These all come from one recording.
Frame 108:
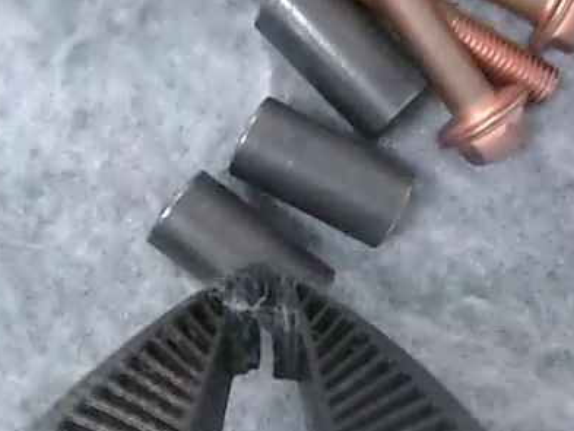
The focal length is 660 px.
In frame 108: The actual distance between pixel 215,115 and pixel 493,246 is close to 6.8 centimeters.
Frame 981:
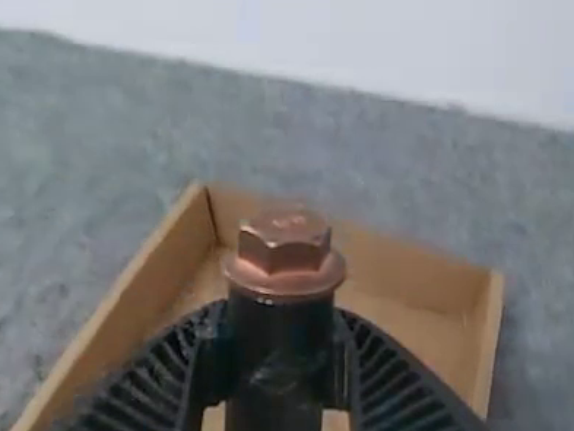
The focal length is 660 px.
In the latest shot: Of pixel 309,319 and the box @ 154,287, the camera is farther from the box @ 154,287.
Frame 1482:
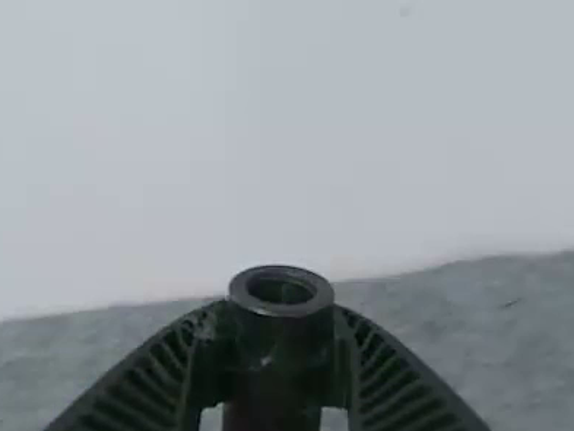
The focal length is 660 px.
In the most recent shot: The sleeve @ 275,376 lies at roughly 11.3 centimeters from the camera.
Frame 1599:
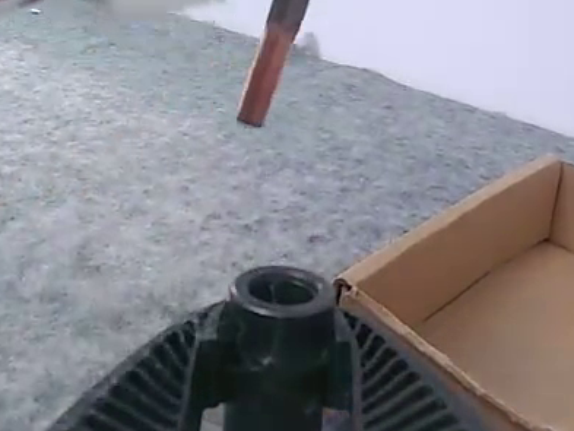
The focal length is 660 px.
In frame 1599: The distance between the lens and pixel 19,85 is 40.8 centimeters.
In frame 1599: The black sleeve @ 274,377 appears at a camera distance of 11.3 centimeters.
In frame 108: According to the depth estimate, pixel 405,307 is 14.4 centimeters from the camera.
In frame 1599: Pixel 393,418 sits 9.3 centimeters from the camera.
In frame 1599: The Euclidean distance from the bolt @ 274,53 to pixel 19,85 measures 28.8 centimeters.
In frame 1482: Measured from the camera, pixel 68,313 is 34.5 centimeters away.
